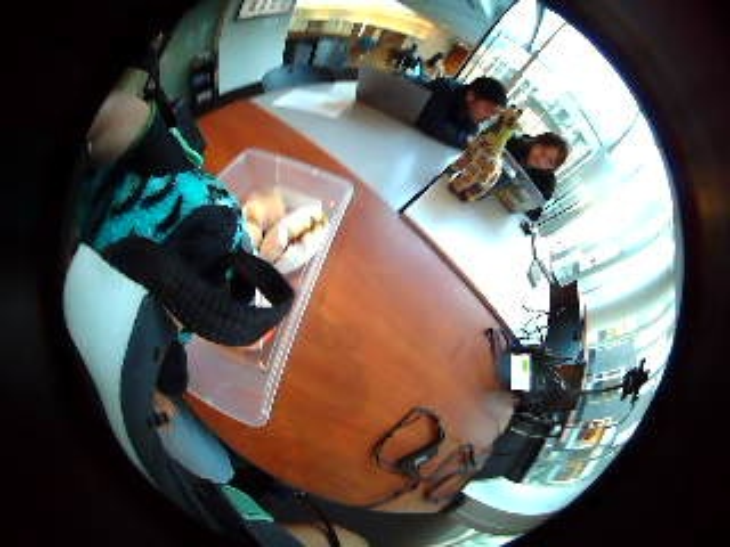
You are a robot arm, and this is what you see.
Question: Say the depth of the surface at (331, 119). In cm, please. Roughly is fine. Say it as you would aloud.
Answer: fifty-six centimetres

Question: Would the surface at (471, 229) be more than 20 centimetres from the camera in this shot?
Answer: yes

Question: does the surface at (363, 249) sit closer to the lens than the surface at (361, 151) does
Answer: yes

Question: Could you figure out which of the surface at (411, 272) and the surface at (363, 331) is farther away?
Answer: the surface at (411, 272)

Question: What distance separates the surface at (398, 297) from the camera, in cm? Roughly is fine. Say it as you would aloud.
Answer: thirty-six centimetres

